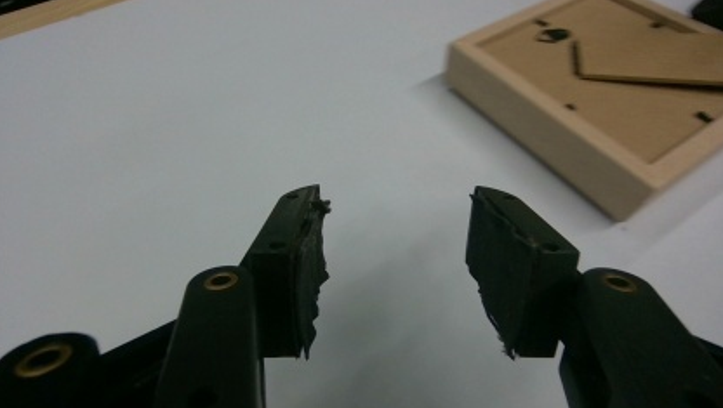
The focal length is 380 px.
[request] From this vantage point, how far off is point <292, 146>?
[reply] approx. 20.6 cm
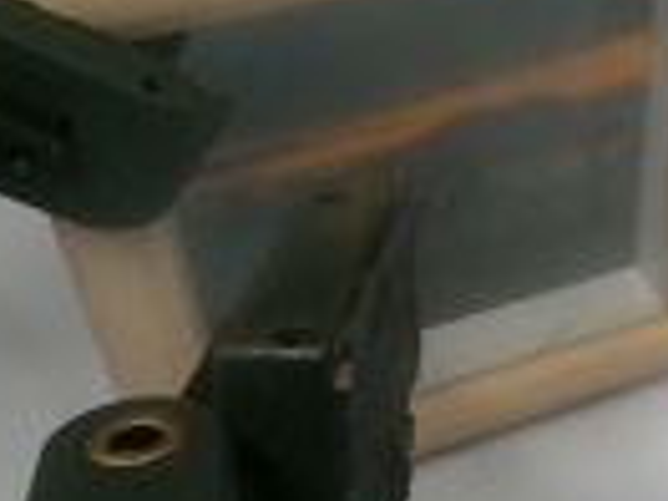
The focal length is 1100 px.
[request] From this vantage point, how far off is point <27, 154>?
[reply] approx. 13.8 cm
